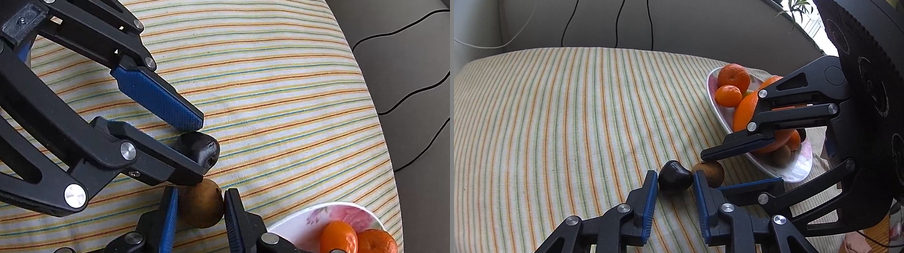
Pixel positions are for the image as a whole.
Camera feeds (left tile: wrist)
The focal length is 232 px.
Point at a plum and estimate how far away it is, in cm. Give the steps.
Pixel: (203, 149)
Edges: (182, 133), (216, 162)
Span in pixels = sqrt((216 - 182)**2 + (162 - 133)**2) = 45 px
True span ~ 2.4 cm
Distance from the camera = focal length * true span / span in pixels = 232 * 2.4 / 45 = 12.4 cm
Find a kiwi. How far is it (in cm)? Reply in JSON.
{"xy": [202, 209], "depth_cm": 10.9}
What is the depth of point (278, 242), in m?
0.072
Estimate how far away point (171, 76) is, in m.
0.147
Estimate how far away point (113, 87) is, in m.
0.136
